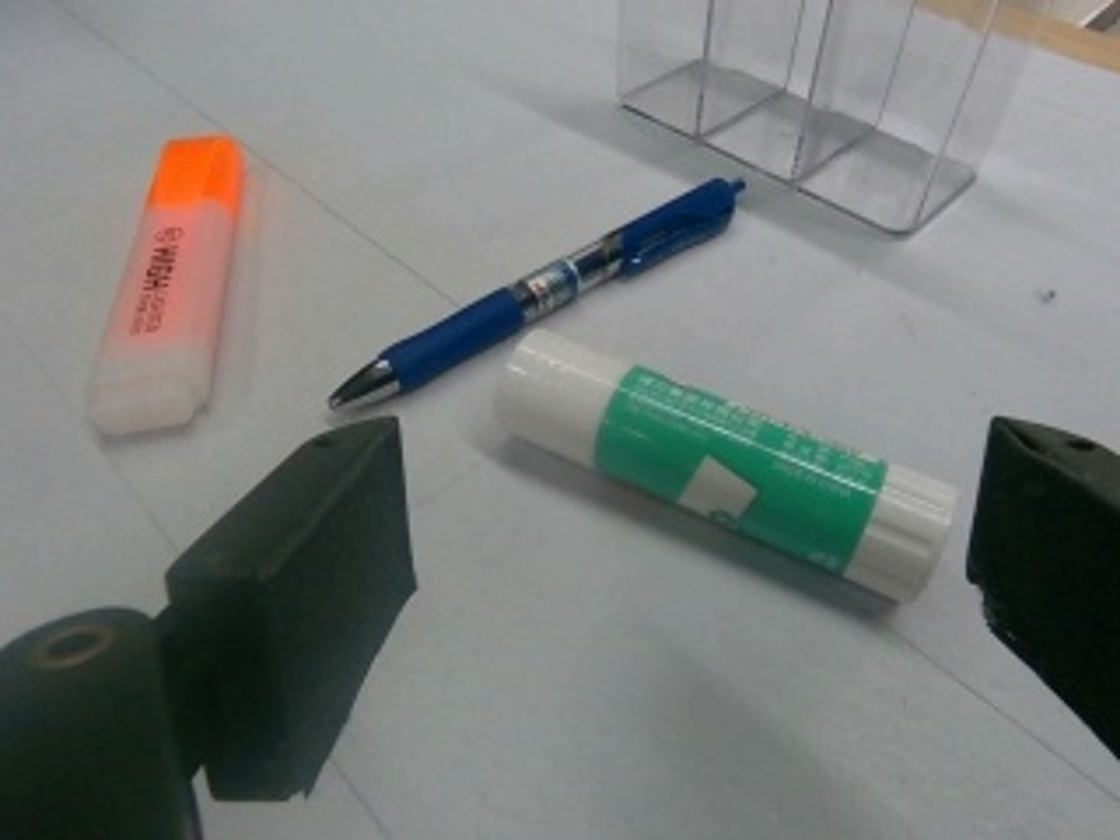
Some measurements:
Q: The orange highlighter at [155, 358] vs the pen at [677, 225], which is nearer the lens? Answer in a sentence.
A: Comparing how far the orange highlighter at [155, 358] and the pen at [677, 225] are from the camera, the nearer is the orange highlighter.
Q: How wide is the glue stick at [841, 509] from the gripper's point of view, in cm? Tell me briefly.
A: In reality, the glue stick at [841, 509] is 2.4 cm wide.
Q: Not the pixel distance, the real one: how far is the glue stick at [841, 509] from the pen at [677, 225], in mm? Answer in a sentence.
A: The 3D distance between the glue stick at [841, 509] and the pen at [677, 225] comes to 114 mm.
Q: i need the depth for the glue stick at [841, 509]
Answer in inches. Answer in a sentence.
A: From the viewpoint of this photo, the glue stick at [841, 509] is 6.0 in away.
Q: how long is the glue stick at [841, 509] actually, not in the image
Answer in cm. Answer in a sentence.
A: The span of the glue stick at [841, 509] along its longest direction is 9.9 cm.
